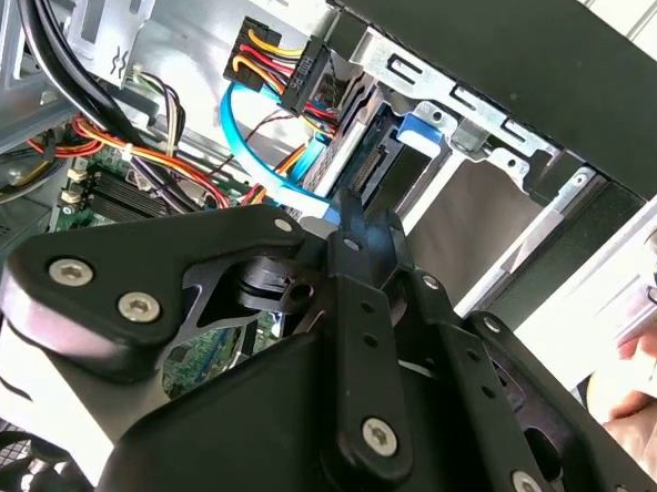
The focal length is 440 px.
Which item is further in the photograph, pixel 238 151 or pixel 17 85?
pixel 17 85

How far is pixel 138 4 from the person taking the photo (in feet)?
0.763

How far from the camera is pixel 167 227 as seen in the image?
91mm

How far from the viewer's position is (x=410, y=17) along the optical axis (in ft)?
0.429

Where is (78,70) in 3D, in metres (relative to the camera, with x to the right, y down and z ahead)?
(-0.112, -0.078, 0.196)

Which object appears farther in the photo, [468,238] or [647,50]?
[647,50]

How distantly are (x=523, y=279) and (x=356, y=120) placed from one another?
9.4cm

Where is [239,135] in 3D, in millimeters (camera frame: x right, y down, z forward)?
(-34, -42, 169)

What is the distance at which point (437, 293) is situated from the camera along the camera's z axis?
0.402 feet

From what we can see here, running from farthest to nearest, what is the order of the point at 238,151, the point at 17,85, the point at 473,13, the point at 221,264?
the point at 17,85
the point at 238,151
the point at 473,13
the point at 221,264

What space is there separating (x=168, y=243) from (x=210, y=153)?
0.265m

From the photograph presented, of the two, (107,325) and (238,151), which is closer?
(107,325)

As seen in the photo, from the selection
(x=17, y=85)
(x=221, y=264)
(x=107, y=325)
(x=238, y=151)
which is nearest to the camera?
(x=107, y=325)

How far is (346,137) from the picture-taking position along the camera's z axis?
18.1 cm

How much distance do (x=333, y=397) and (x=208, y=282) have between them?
0.131ft

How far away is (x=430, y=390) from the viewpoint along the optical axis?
3.45 inches

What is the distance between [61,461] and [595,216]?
395 millimetres

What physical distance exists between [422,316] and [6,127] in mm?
234

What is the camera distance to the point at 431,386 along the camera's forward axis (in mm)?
89

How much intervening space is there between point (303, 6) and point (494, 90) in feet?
0.216

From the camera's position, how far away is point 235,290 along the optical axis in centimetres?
10.9

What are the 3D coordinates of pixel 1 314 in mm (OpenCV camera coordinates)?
(-53, 11, 71)

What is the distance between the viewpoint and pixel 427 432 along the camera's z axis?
7.7 cm
